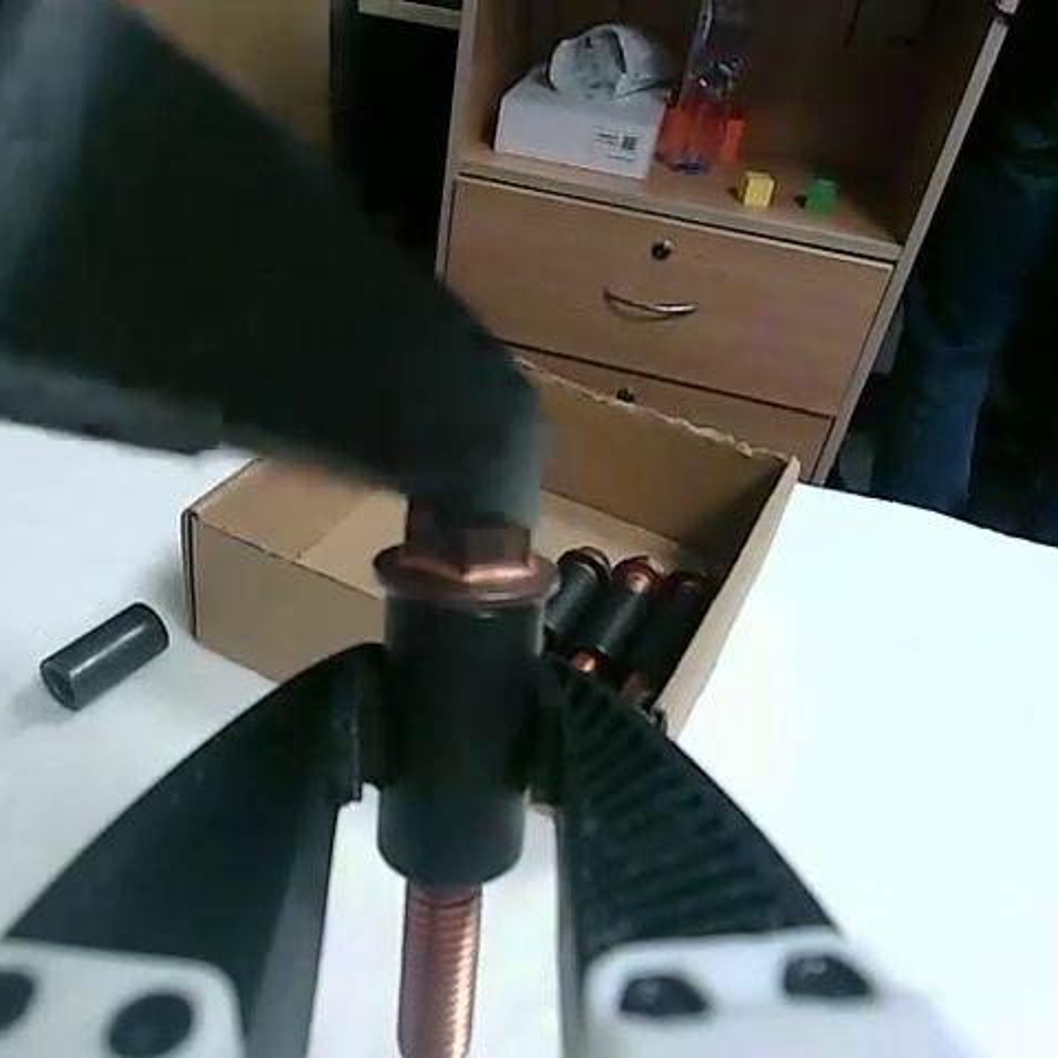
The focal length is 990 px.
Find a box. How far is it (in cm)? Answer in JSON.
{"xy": [589, 133], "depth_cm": 114.2}
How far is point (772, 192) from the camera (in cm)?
114.1
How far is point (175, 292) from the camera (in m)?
0.059
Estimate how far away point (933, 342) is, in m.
1.255
